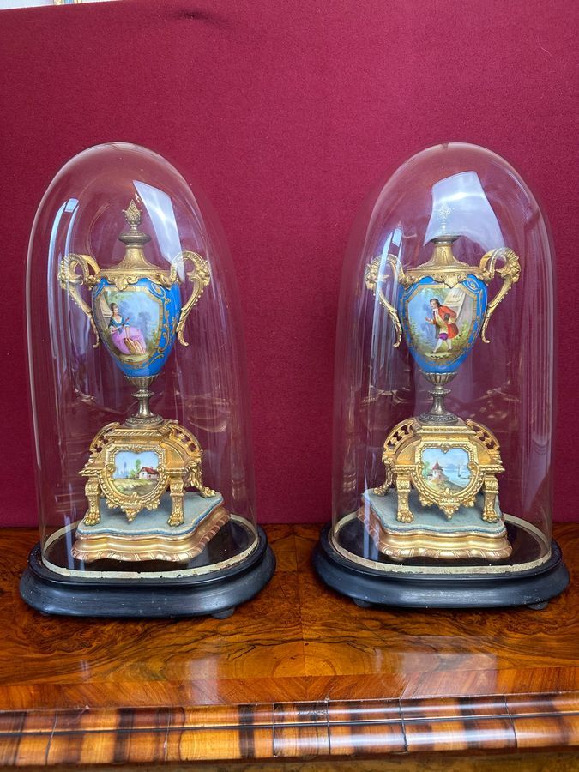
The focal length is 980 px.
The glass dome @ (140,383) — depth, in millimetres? Depth: 1064 millimeters.
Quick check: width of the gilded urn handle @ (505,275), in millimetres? 37 millimeters, roughly.
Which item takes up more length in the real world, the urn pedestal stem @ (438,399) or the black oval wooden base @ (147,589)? I'd go with the black oval wooden base.
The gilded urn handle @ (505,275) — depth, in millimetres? It's roughly 1046 millimeters from the lens.
